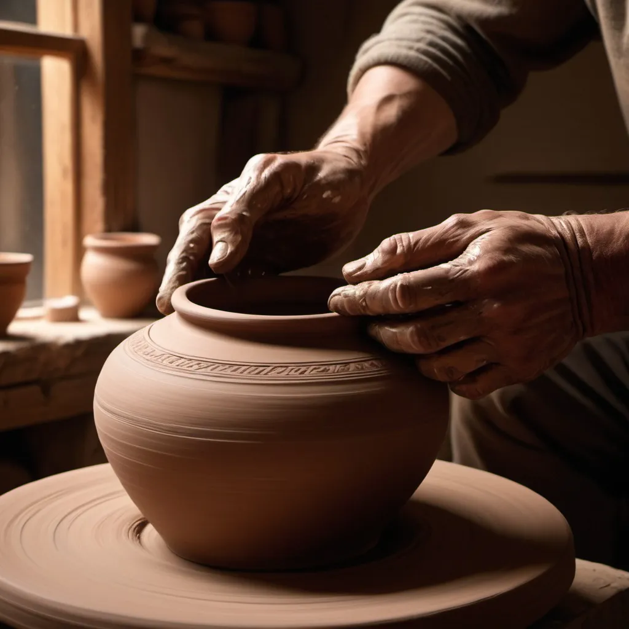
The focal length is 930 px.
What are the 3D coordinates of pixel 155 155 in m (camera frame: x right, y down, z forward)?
(-0.55, -0.55, 3.22)

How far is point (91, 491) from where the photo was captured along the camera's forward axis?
1.41 m

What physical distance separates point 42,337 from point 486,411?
130 centimetres

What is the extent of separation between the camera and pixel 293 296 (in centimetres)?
142

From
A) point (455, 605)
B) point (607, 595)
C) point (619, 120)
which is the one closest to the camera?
point (455, 605)

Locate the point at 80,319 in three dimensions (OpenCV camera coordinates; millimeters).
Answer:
(-702, 16, 2801)

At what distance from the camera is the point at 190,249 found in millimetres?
1436

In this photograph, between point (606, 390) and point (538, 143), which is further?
point (538, 143)

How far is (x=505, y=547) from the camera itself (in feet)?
4.02

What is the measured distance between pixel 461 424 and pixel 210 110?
6.34ft

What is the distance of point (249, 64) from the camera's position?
3.27 meters

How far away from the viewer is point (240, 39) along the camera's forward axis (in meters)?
3.31

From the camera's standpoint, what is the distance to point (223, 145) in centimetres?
351

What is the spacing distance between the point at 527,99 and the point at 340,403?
87.0 inches

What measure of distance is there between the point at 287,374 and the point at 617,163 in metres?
2.07

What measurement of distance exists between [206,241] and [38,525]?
19.2 inches

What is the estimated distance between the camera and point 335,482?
3.65 feet

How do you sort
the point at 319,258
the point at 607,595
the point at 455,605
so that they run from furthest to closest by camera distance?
the point at 319,258 → the point at 607,595 → the point at 455,605

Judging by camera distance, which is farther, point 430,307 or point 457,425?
point 457,425

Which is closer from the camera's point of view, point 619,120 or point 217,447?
point 217,447

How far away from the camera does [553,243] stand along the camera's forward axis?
4.11 ft

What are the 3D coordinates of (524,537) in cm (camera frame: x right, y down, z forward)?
(28, 30, 125)

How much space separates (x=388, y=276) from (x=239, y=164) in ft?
7.89
